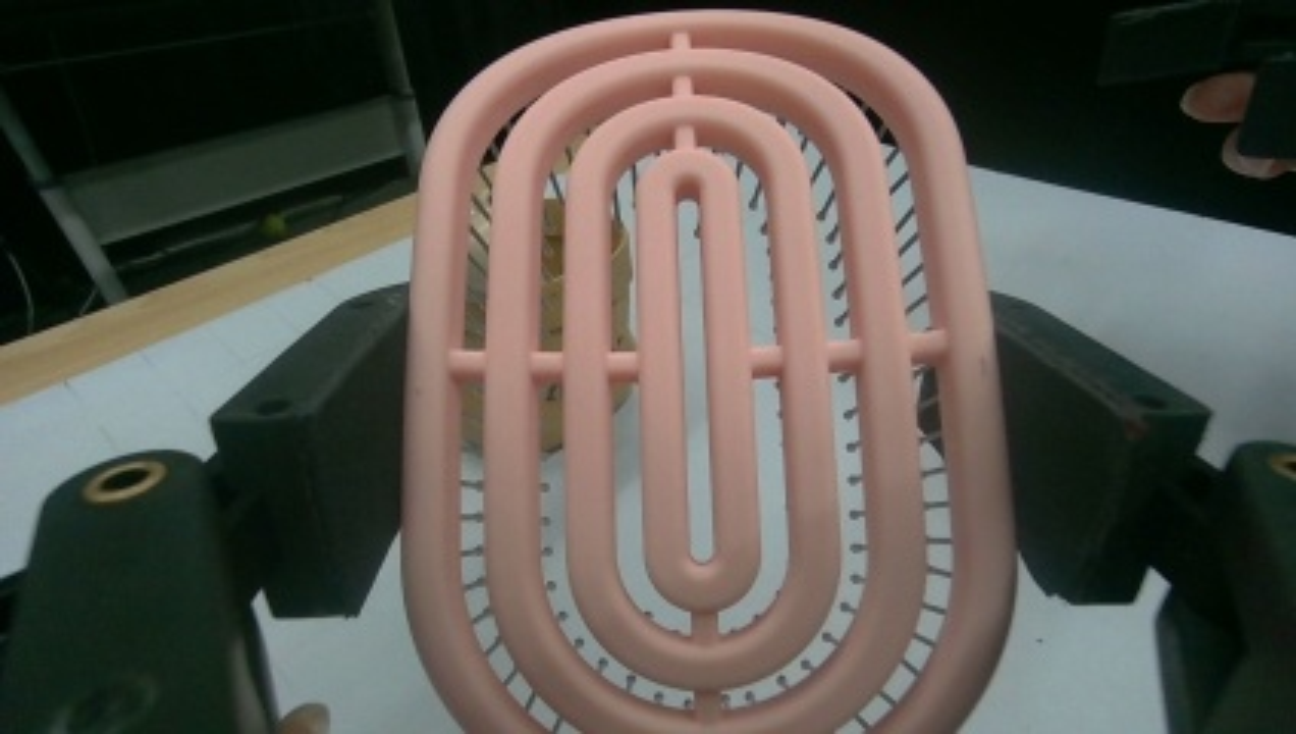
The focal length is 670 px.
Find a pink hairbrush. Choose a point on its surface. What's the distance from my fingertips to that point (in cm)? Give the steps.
Where the fingertips would meet: pixel (678, 339), depth ≈ 10.8 cm
Pink hairbrush: pixel (722, 573), depth ≈ 7.4 cm
Forward = object depth - fingertip depth = 7.4 - 10.8 = -3.4 cm
Right of the fingertips ≈ 0.3 cm
Down from the fingertips ≈ 2.7 cm
Total distance = √(forward² + right² + down²) = √((-3.4)² + 0.3² + 2.7²) = 4.4 cm
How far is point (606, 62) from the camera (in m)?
0.091
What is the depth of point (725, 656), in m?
0.073
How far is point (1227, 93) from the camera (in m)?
0.240
